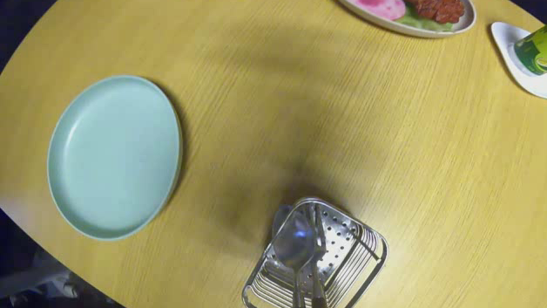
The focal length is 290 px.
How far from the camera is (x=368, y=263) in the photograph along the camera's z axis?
236mm

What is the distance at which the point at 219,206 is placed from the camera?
0.29 m

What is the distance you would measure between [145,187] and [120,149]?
0.07m

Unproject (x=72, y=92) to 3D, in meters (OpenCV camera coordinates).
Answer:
(-0.305, -0.129, 0.354)

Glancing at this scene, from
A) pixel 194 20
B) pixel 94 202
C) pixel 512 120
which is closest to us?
pixel 512 120

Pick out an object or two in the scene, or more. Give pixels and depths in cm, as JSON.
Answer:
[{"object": "wooden table", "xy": [418, 169], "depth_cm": 26.2}]

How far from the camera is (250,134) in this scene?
0.30 metres

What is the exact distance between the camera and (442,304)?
0.22 m

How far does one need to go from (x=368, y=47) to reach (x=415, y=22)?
0.262 feet

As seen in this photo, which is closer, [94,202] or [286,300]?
[286,300]

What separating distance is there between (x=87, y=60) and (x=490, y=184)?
1.889ft

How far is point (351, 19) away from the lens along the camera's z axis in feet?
1.02

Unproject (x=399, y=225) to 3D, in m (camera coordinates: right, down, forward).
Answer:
(0.124, 0.075, 0.251)

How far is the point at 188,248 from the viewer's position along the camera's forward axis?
0.28 meters

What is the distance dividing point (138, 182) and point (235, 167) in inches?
4.58

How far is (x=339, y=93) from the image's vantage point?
29.3 cm

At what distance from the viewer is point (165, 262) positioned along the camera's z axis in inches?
11.15
